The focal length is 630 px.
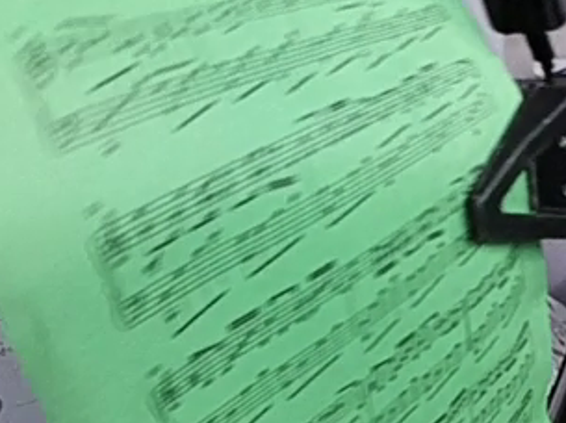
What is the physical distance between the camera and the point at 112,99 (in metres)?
0.130

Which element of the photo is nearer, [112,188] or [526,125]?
[112,188]

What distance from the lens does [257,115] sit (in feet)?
0.511

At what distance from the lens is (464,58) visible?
0.221 m

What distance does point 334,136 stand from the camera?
0.565 feet

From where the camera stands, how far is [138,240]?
0.133m

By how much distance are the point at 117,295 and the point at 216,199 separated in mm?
32

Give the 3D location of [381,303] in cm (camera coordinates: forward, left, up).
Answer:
(18.6, -2.9, -2.7)

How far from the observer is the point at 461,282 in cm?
21.1

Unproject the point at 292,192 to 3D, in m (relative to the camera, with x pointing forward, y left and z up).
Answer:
(0.161, -0.002, 0.005)

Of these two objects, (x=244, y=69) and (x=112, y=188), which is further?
(x=244, y=69)

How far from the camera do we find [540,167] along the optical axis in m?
0.241

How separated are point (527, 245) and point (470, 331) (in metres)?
0.053

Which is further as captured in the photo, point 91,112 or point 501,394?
point 501,394

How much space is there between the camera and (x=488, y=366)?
0.762ft

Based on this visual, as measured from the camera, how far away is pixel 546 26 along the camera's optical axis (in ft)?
0.783

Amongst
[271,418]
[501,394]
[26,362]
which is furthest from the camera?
[501,394]

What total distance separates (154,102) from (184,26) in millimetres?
23

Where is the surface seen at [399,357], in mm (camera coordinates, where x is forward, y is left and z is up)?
(195, -37, -46)

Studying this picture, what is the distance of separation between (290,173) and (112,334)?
0.060m

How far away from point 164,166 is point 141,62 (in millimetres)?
24

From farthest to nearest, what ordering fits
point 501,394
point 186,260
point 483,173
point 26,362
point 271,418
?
point 501,394, point 483,173, point 271,418, point 186,260, point 26,362

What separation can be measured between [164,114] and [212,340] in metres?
0.053
